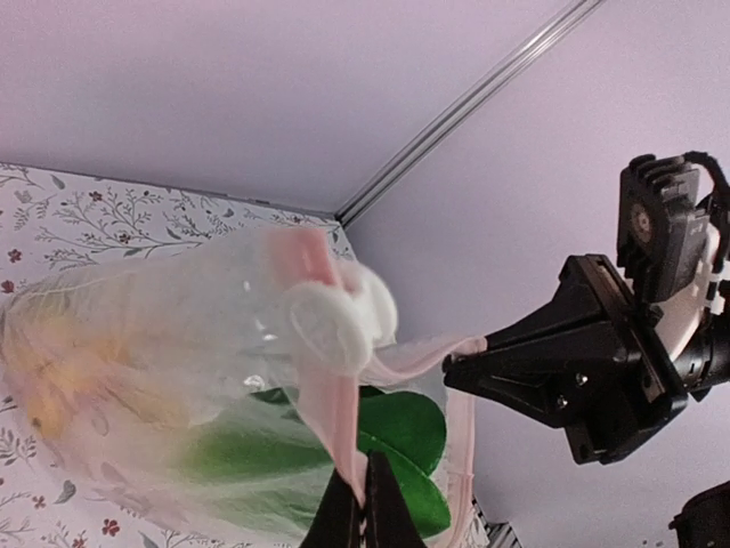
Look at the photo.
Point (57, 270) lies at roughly 0.337 meters from the camera.
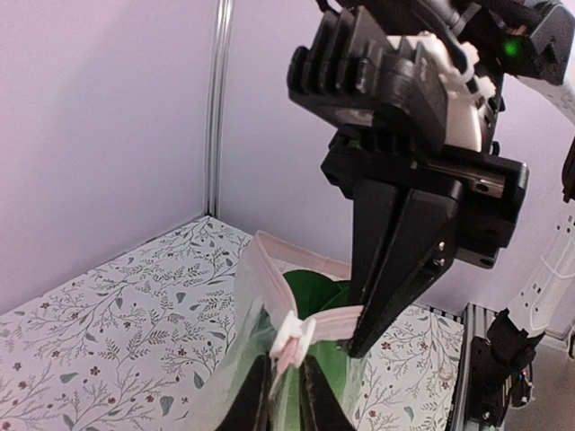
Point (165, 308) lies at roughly 0.503 meters from the camera.
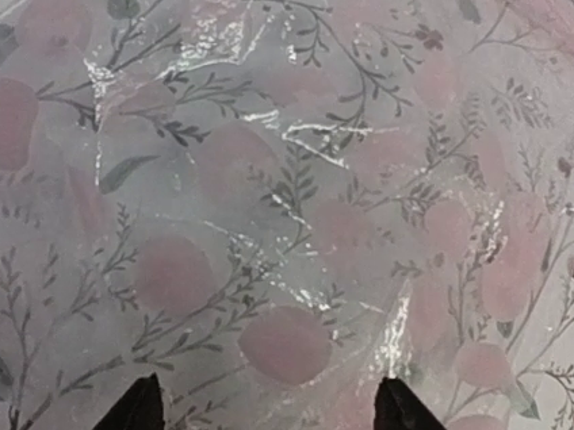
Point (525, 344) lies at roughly 0.184 meters from the camera.
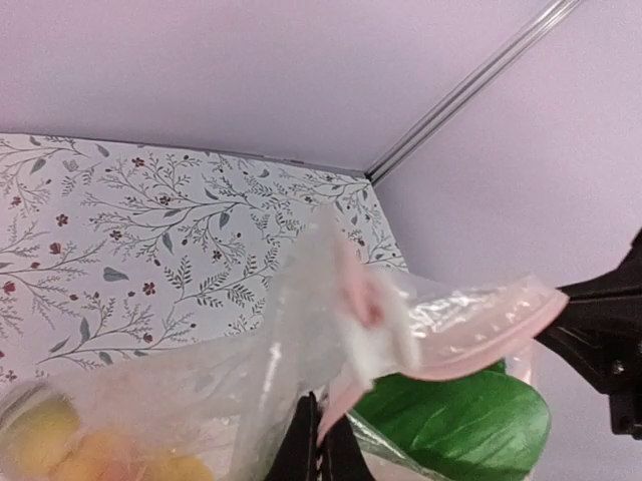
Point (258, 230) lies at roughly 0.509 meters from the camera.
